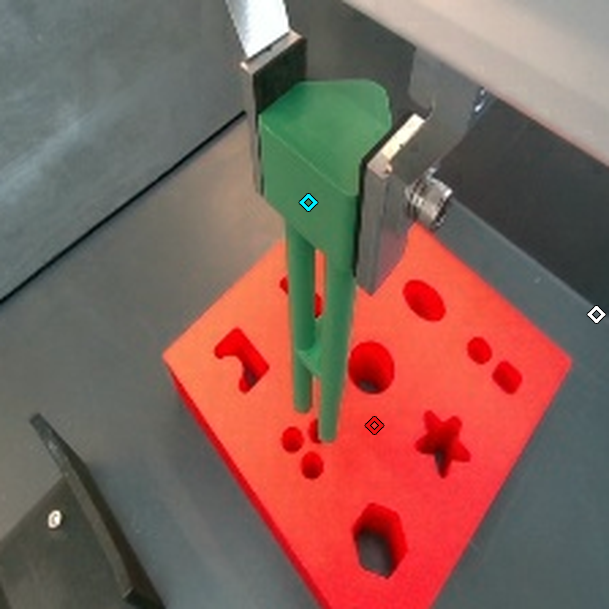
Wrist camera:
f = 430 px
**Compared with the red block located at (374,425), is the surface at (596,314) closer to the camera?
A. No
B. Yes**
A.

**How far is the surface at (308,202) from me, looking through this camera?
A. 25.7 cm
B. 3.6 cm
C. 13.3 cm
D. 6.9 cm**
C.

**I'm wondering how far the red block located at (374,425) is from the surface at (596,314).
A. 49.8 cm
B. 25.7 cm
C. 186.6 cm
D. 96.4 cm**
B.

